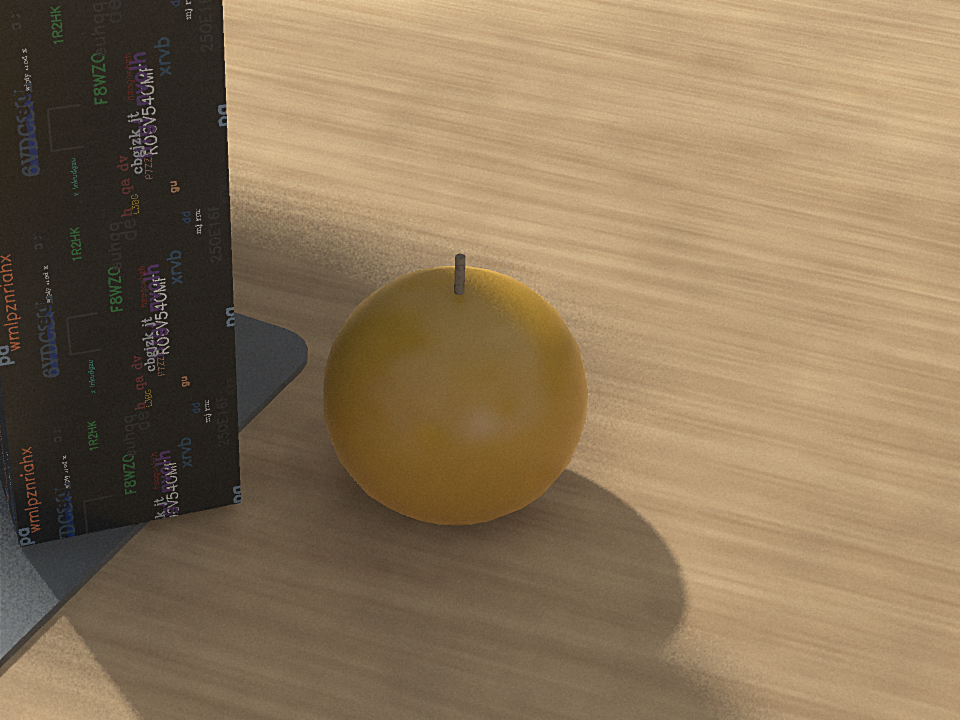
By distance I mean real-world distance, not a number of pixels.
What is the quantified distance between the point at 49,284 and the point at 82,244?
1.2cm

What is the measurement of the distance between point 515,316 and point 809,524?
97 mm

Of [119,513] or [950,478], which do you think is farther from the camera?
[950,478]

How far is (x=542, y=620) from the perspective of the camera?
48.6cm

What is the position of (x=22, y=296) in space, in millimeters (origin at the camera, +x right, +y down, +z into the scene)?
(-103, -14, 457)

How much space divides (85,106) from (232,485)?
114 mm

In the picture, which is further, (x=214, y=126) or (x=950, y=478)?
(x=950, y=478)

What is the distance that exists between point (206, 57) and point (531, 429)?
0.116m

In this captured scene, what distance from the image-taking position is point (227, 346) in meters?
0.485

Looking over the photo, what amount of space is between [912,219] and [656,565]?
197 millimetres

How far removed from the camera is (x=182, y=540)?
1.657ft

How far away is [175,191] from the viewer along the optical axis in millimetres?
457

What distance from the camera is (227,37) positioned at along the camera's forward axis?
73.7 cm

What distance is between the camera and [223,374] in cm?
48.9

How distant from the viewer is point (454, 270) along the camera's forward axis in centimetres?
50.2

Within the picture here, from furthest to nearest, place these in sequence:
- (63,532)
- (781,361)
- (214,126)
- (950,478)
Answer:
1. (781,361)
2. (950,478)
3. (63,532)
4. (214,126)

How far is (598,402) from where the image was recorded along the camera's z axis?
56.0cm

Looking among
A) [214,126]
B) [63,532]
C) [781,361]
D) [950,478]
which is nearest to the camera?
[214,126]

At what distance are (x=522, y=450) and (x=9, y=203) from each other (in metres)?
0.131

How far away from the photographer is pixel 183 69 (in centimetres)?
44.1

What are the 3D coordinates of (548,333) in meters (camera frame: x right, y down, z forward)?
(0.016, -0.006, 0.491)

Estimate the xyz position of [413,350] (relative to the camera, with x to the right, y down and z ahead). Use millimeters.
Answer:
(-16, -2, 479)

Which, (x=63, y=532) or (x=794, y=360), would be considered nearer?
(x=63, y=532)
